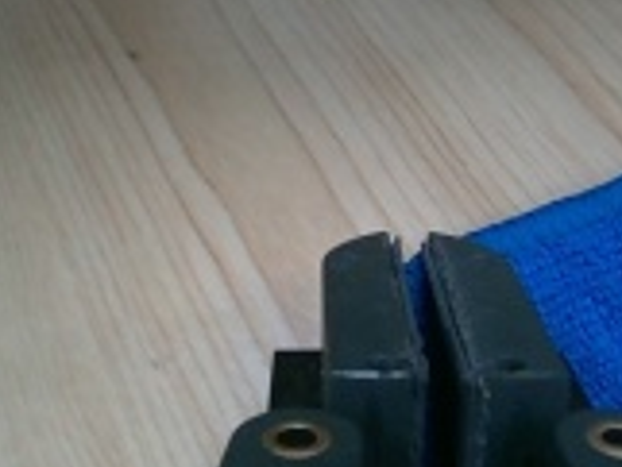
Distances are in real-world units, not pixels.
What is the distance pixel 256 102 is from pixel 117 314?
48mm

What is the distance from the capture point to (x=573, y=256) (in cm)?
12.0

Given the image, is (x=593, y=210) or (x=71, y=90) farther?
(x=71, y=90)

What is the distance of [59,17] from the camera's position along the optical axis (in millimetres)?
172

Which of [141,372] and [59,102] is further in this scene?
[59,102]

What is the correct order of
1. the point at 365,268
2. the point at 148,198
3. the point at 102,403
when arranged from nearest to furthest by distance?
1. the point at 365,268
2. the point at 102,403
3. the point at 148,198

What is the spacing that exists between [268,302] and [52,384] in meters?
0.035

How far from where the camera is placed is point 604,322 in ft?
0.362

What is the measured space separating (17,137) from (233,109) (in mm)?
40

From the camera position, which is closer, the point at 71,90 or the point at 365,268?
the point at 365,268

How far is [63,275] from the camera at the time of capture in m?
0.138

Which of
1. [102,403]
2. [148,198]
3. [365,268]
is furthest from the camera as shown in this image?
[148,198]

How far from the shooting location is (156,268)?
138 millimetres

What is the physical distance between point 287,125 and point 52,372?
5.9 cm

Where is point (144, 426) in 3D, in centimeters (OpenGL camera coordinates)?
(-2.4, -2.8, -12.3)

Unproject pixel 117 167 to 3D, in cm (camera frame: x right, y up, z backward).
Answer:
(-3.4, 1.2, -15.0)

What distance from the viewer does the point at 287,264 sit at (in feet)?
0.449

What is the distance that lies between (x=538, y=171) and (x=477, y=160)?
0.011 meters

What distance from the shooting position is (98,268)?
0.455ft

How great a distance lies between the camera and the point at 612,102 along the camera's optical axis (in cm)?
15.2

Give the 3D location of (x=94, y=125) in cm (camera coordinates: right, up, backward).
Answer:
(-4.0, 2.0, -15.6)

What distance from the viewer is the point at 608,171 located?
143 millimetres

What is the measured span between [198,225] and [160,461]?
0.133ft
